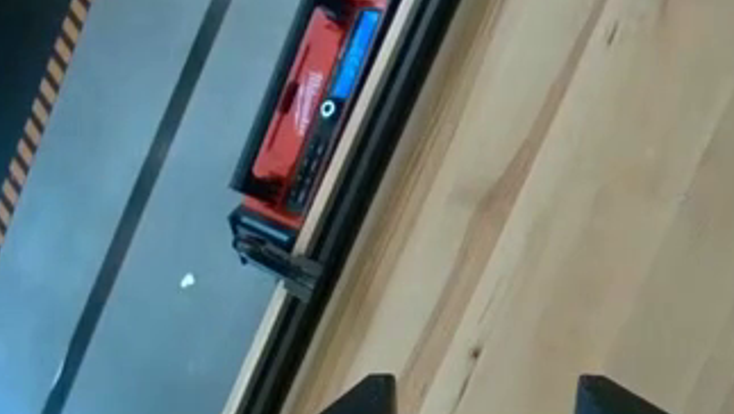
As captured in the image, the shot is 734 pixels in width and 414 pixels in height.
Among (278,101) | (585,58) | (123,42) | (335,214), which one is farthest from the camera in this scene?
(123,42)

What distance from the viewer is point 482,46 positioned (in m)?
0.47

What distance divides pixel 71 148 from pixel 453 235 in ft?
6.56

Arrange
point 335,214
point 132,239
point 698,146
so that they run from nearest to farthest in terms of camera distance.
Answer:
point 698,146, point 335,214, point 132,239

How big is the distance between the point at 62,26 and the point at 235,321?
3.990 feet

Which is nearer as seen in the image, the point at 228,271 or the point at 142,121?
the point at 228,271

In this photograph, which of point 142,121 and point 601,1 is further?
point 142,121

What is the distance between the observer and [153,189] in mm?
1982

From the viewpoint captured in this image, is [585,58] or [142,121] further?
[142,121]

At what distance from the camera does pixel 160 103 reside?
2.04 metres

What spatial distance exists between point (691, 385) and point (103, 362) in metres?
1.83

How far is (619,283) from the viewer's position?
38.4cm

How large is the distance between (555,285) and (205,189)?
154.8 cm

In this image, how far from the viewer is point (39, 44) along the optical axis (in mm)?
2413

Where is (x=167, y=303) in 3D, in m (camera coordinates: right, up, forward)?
(-0.490, -0.243, 1.848)

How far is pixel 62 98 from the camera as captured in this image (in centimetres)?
231.0

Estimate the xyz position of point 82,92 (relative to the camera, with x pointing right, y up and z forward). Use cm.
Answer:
(-82.2, 32.7, 225.9)

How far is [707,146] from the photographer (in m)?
0.38

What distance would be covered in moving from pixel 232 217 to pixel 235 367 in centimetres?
60.3

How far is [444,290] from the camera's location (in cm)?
44.4

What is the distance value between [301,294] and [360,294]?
38mm

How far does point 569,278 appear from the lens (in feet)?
1.32

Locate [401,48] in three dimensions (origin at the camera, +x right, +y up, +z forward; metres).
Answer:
(0.023, 0.100, 0.486)
